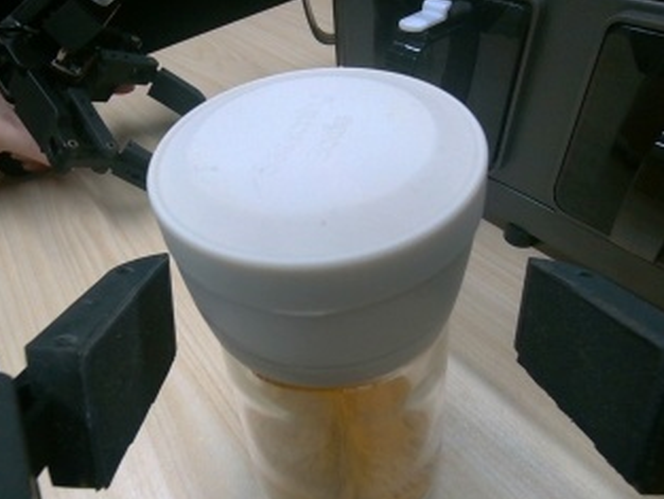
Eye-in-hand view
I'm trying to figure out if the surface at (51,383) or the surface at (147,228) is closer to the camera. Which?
the surface at (51,383)
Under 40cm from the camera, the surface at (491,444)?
yes
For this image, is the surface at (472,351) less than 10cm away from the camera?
no
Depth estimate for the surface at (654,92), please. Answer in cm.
~17cm
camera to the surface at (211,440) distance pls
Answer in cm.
~18cm
